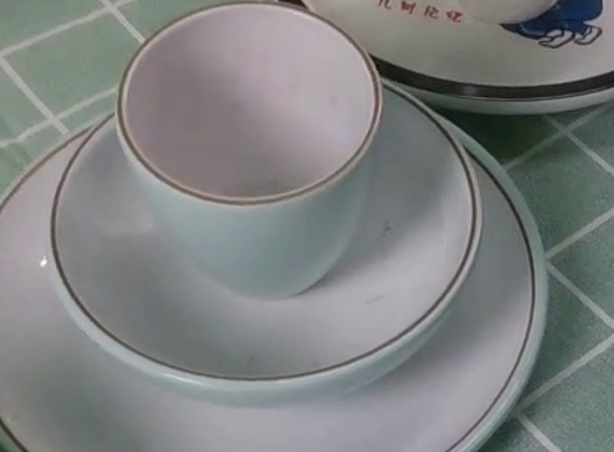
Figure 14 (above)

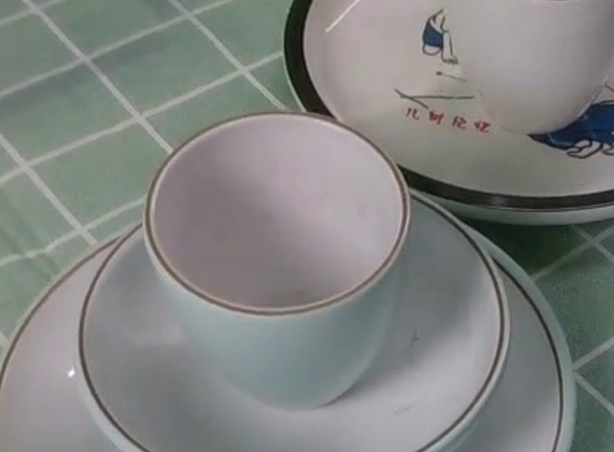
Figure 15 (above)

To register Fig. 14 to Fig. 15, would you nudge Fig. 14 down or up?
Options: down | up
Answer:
down
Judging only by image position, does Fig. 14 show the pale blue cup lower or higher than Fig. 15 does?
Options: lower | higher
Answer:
higher
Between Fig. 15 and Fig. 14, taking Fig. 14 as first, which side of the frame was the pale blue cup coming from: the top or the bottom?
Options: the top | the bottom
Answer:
the top
